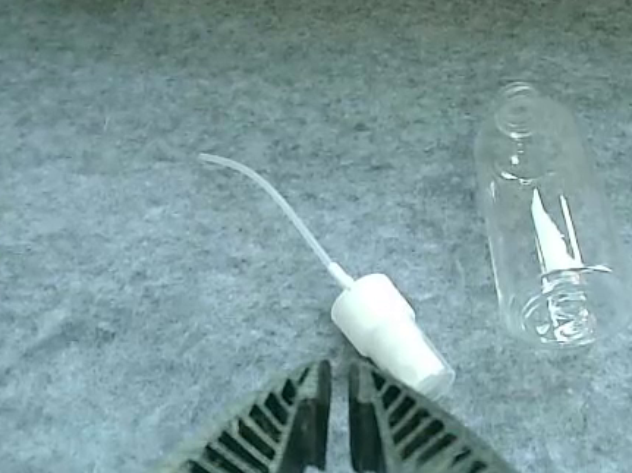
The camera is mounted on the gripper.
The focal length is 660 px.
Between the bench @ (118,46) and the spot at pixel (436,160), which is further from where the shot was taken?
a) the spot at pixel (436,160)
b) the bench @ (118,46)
b
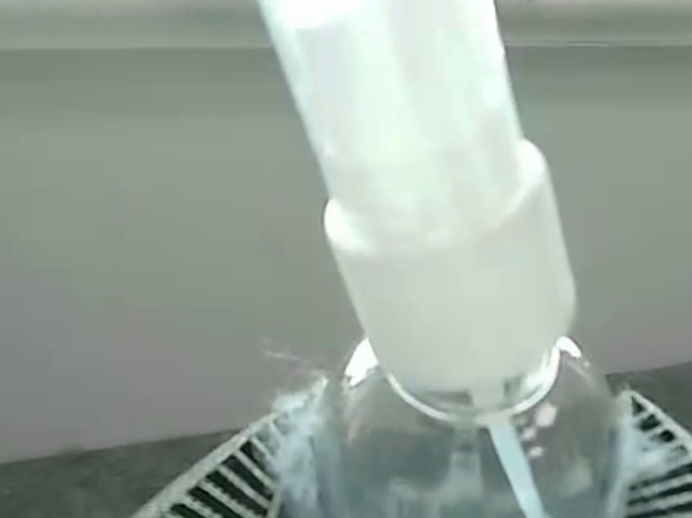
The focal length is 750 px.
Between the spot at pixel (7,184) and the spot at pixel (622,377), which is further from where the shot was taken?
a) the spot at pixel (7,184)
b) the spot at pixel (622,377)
b
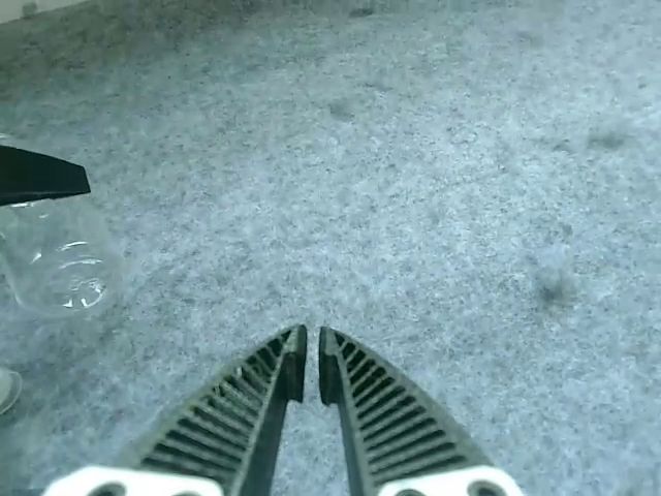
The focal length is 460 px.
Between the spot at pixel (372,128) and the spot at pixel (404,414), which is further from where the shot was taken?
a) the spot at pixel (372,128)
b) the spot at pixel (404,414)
a
